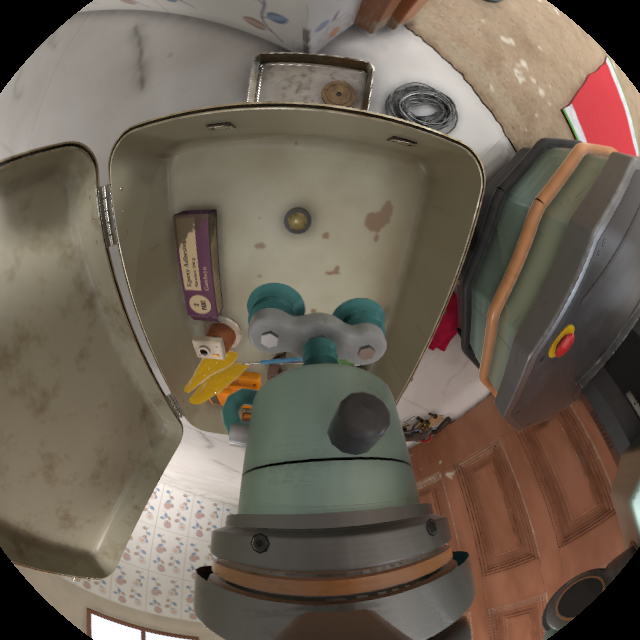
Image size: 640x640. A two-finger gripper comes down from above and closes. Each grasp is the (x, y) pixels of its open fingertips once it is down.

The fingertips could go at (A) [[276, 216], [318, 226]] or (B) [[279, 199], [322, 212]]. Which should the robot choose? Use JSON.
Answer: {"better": "A", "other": "slips"}

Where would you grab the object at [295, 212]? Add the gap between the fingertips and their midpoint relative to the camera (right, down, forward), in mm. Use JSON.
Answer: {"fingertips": [[278, 214], [317, 224]], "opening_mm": 61, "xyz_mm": [-33, -150, 331]}

